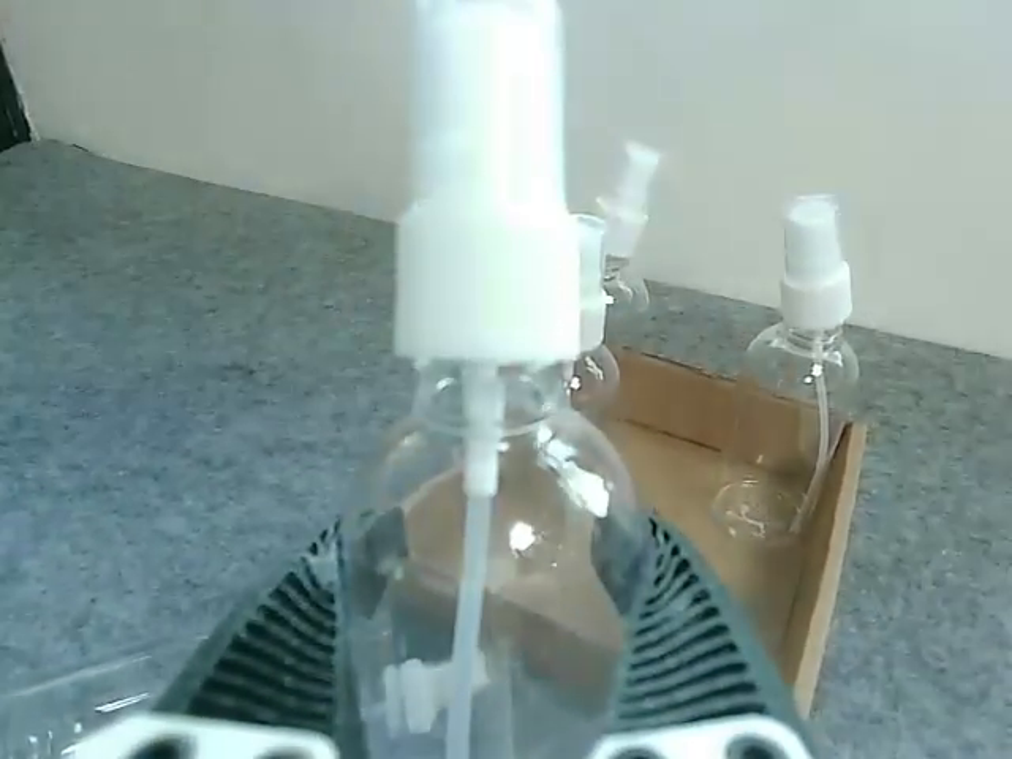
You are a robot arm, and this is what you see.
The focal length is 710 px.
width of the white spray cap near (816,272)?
2.0 centimetres
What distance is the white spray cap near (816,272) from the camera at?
23.3 centimetres
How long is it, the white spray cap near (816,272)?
4.4 centimetres
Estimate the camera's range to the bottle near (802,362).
25.5 centimetres
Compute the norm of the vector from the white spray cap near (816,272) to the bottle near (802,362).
3.7 centimetres
